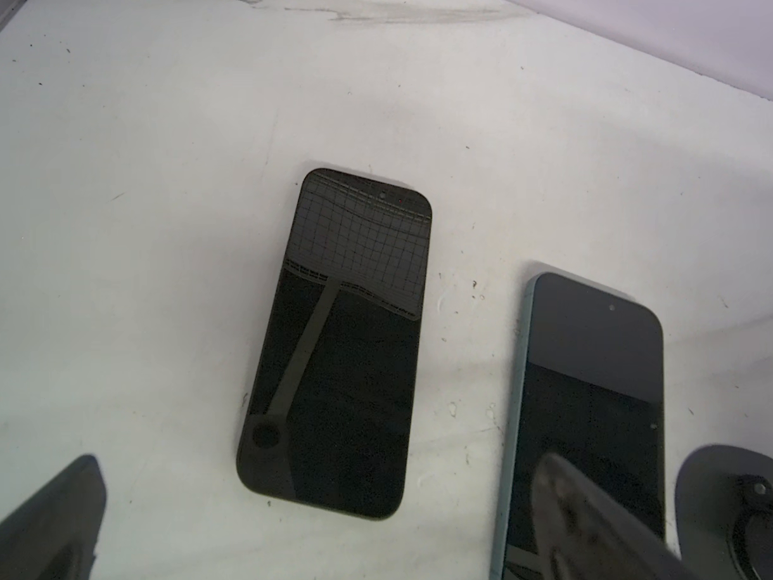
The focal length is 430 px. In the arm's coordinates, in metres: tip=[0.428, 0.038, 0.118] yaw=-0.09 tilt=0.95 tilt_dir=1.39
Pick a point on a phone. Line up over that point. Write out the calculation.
Phone: at (323, 449)
Spot straight below the gripper: (288, 483)
Error right in the picture ≈ 0.015 m
Error up in the picture ≈ 0.012 m
Picture right, in the arm's axes = (cos(yaw), sin(yaw)) = (cos(-0.09), sin(-0.09)) = (0.996, -0.090)
Picture up, in the arm's axes = (-sin(yaw), cos(yaw)) = (0.090, 0.996)
Move = error right × picture right + error up × picture up = 0.015 × (0.996, -0.090) + 0.012 × (0.090, 0.996) = (0.016, 0.011) m
Target = tip + move = (0.428, 0.038) + (0.016, 0.011) = (0.444, 0.049) m
Length of the move = √(0.016² + 0.011²) = 0.019 m
Already lined up (within 0.02 m)? 0.019 < 0.02, so yes
